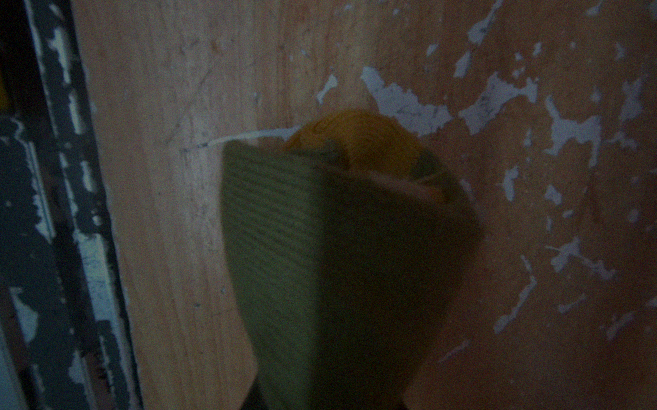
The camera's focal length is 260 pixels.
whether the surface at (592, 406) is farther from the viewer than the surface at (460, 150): yes
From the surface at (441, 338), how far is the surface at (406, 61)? 118mm
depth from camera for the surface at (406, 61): 92mm
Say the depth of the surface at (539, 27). 94mm
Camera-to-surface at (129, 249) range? 99mm
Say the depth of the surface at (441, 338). 128mm
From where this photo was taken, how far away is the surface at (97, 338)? 112mm
